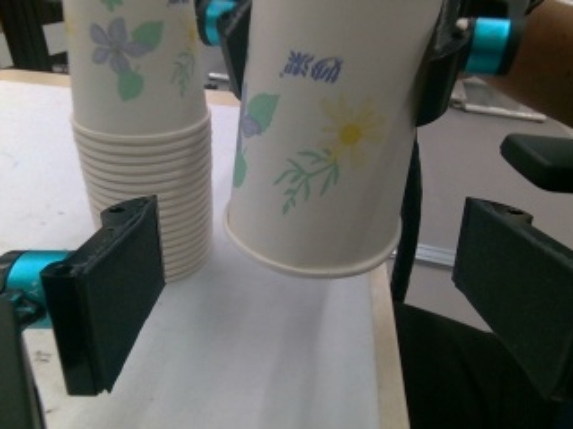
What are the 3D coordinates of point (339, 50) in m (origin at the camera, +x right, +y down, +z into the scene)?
(0.013, -0.041, 0.096)

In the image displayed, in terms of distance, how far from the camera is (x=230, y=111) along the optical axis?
1.611ft

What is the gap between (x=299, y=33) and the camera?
0.320ft

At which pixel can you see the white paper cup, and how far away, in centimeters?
(324, 145), 10.7 centimeters

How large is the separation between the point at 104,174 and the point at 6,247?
114 millimetres

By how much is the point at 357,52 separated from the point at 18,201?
11.63 inches

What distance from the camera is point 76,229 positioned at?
0.267 m

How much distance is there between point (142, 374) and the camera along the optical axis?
0.597 ft

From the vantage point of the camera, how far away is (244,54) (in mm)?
131

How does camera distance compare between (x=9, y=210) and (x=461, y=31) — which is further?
(x=9, y=210)

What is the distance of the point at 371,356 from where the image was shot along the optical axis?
205mm

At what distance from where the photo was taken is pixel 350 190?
11.3cm

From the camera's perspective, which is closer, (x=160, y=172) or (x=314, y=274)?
(x=314, y=274)

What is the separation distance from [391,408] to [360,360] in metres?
0.027

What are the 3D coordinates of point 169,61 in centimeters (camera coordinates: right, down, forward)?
(-5.3, -6.9, 17.3)

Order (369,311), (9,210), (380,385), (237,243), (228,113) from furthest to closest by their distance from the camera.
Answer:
(228,113) > (9,210) > (369,311) > (380,385) > (237,243)

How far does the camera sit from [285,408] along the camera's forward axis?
6.93 inches

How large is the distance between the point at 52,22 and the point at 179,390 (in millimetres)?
2520
